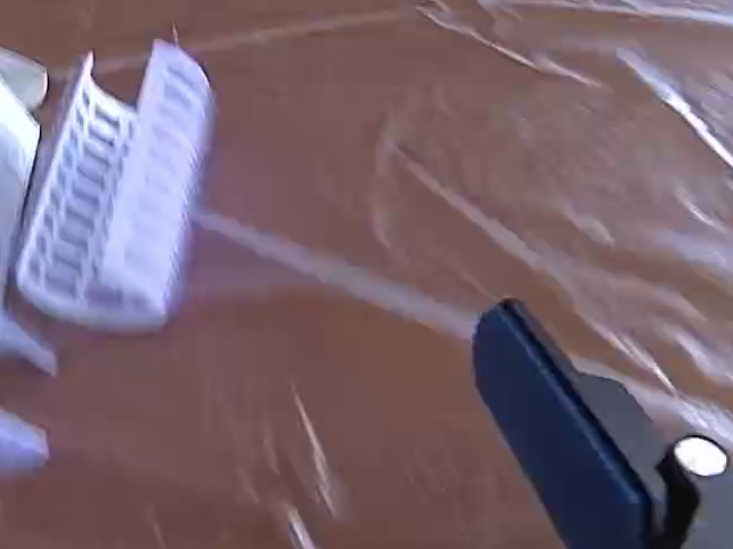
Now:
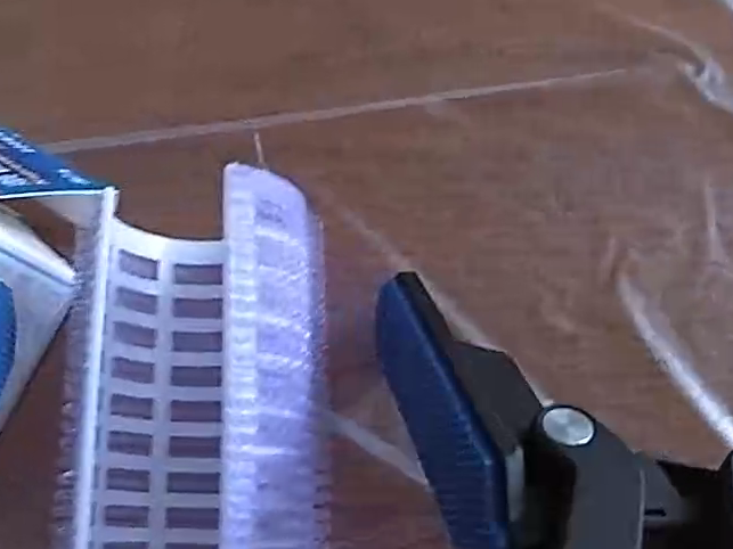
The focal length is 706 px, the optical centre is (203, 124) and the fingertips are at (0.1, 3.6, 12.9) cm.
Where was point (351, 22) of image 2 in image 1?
[208, 0]
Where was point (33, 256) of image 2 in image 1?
[15, 119]
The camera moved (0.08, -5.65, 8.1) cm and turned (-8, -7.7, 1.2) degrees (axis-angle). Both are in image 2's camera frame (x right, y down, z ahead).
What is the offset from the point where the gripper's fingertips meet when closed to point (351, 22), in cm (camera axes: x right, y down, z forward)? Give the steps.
In image 1: (208, 0)
Lens distortion: small
With the camera's turn undone = (208, 0) rotated by (8, 7.7, -1.2) degrees = (302, -108)
Disparity in y = -108 − 22 = -130 px
Pixels from centre = -108 − 124 = -232 px
Depth = (focal length × move down − pixels from centre × move ahead) / disparity = (706 × (-5.65) − (-232) × 8.1) / (-130) = (-3988.9 − (-1879.2)) / (-130) = -2109.7 / (-130) = 16.2 cm
Right of the camera = (x − centre x) × depth / focal length = (351 − 203) × 16.2 / 706 = 3.4 cm
Down from the camera = (y − centre y) × depth / focal length = (22 − 124) × 16.2 / 706 = -2.3 cm
Offset = (right, down, depth) − fingertips = (3.4, -2.3, 16.2) − (0.1, 3.6, 12.9) = (3.3, -5.9, 3.3) cm
Between the fingers? no
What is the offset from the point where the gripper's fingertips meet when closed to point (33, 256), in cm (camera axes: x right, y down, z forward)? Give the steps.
In image 1: (15, 119)
Lens distortion: small
With the camera's turn undone = (15, 119) rotated by (8, 7.7, -1.2) degrees = (111, 24)
Disparity in y = 24 − 256 = -232 px
Pixels from centre = 24 − 124 = -100 px
Depth = (focal length × move down − pixels from centre × move ahead) / disparity = (706 × (-5.65) − (-100) × 8.1) / (-232) = (-3988.9 − (-810)) / (-232) = -3178.9 / (-232) = 13.7 cm
Right of the camera ≈ -3.4 cm
Down from the camera ≈ 2.7 cm
Offset = (right, down, depth) − fingertips = (-3.4, 2.7, 13.7) − (0.1, 3.6, 12.9) = (-3.5, -0.9, 0.8) cm
Between the fingers? maybe
